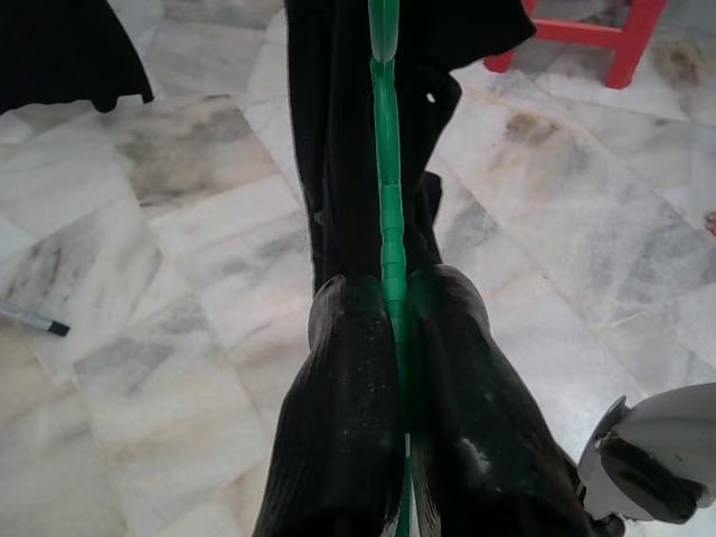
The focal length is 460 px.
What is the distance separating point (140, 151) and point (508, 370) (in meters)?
1.21

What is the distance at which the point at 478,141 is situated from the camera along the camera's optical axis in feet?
3.49

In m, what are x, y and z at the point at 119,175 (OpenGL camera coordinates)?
(-0.577, 0.224, -1.073)

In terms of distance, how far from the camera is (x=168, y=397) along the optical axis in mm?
852

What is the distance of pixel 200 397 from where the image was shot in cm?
84.9

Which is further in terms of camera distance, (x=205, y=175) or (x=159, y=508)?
(x=205, y=175)

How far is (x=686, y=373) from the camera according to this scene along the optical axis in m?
0.83

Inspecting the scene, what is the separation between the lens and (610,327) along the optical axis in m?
0.88

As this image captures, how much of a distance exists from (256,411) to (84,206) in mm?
638

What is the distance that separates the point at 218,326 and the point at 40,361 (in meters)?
0.36

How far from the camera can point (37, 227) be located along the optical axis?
1.03 m

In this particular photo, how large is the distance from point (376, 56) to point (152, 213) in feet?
3.37

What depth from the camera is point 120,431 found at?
0.83 meters

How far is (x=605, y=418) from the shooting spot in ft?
1.29

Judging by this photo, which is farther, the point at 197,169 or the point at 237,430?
the point at 197,169

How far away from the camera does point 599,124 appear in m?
1.07

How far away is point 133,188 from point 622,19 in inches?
51.02

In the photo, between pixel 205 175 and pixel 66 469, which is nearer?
pixel 66 469

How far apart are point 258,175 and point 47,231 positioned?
0.49 meters

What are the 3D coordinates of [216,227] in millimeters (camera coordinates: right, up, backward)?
(-319, 91, -993)

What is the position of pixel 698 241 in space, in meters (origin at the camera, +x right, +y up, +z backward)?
(0.700, 0.059, -0.945)
